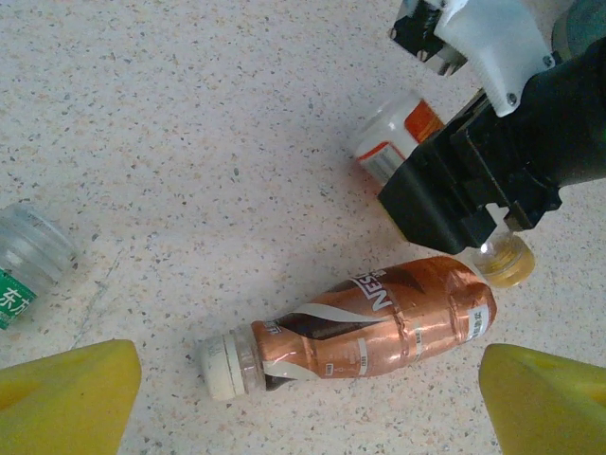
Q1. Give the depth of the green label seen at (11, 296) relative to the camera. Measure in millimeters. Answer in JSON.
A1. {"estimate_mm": 160}

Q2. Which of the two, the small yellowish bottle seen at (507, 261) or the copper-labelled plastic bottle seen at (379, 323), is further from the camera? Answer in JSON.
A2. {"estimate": "small yellowish bottle"}

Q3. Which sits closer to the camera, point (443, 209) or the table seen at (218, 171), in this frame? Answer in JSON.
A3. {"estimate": "point (443, 209)"}

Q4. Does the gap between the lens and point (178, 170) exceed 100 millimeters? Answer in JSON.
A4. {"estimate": true}

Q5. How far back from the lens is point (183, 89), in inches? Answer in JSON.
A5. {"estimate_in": 10.1}

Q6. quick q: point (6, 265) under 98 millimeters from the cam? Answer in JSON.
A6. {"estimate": false}

